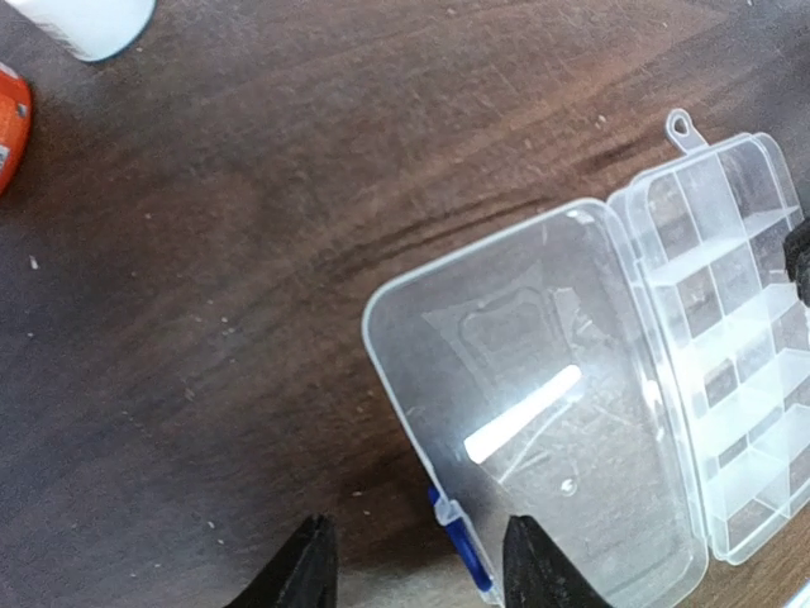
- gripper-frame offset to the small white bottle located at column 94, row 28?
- left 103 mm, up 134 mm and forward 51 mm
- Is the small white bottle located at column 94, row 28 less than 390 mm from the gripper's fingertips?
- yes
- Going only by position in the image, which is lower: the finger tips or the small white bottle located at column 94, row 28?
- the finger tips
